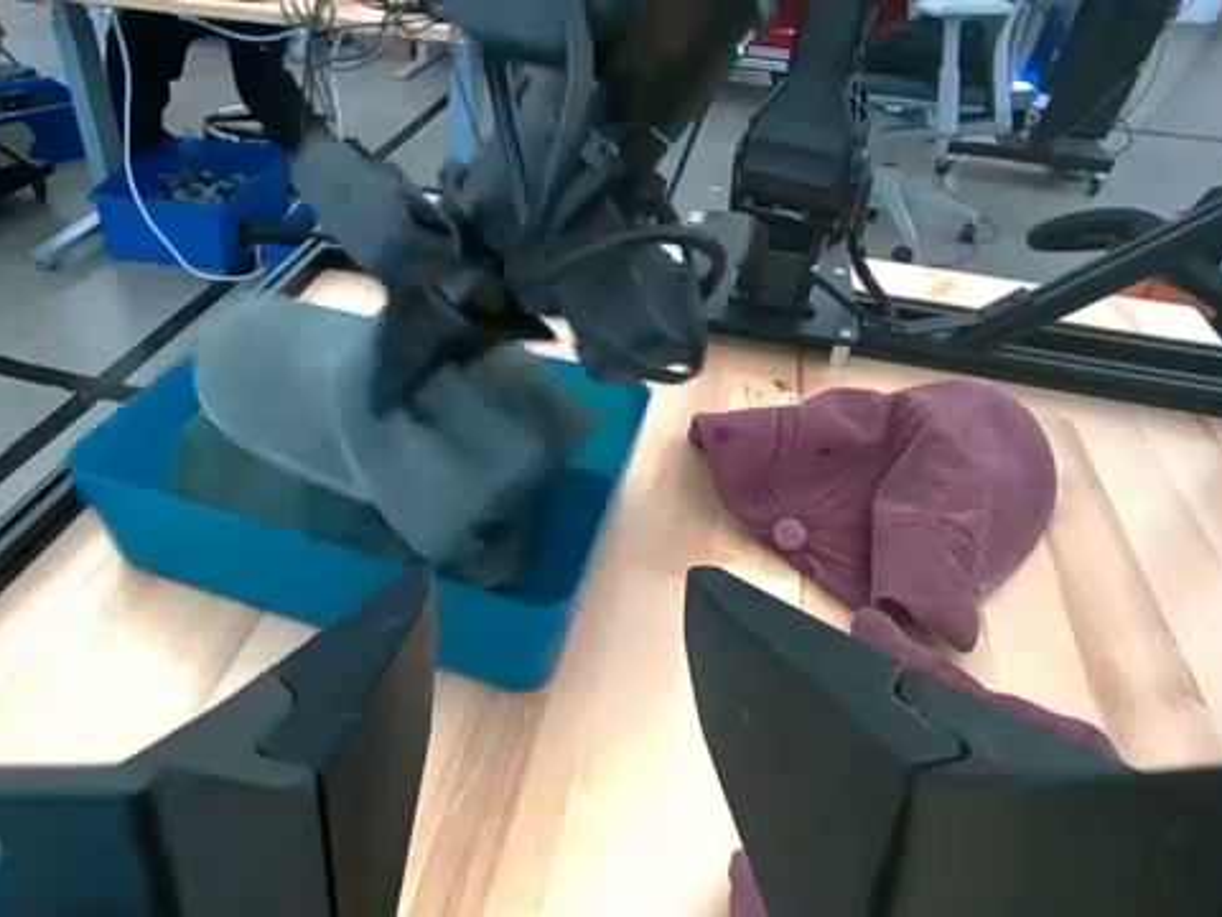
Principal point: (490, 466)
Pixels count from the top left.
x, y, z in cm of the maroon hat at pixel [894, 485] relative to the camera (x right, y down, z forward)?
(22.0, 1.0, 44.7)
